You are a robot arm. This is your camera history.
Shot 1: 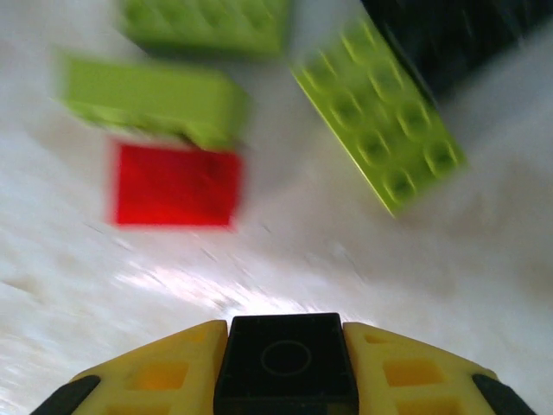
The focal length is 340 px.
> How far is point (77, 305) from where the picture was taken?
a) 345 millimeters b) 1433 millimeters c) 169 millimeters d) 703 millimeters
c)
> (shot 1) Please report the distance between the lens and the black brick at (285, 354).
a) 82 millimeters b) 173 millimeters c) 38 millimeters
a)
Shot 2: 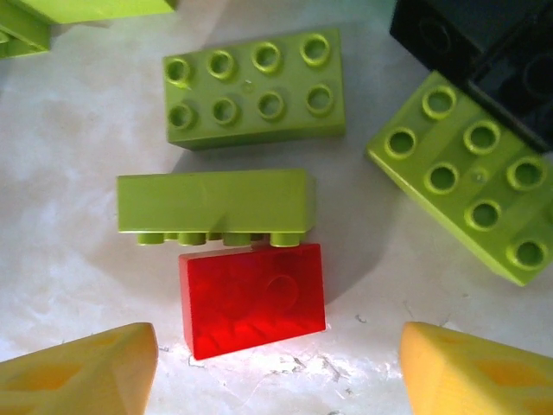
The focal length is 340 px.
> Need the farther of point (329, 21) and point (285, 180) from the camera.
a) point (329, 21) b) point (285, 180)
a)
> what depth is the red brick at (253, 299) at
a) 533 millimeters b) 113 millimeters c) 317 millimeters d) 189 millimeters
b)
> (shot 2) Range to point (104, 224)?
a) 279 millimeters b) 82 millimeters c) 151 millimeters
c)
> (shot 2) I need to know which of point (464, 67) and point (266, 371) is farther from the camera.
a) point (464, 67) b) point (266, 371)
b)
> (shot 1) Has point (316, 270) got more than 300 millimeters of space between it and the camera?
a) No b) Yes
a)
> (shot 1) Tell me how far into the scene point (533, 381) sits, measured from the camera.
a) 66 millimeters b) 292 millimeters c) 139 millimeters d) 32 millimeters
c)
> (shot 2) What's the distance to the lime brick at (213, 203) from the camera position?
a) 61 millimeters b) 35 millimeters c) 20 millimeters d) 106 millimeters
d)
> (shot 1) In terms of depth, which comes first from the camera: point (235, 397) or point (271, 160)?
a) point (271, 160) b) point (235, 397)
b)
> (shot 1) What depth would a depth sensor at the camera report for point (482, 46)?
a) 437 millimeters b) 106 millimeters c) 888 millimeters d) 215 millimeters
b)
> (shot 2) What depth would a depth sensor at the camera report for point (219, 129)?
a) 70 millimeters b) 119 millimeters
b)
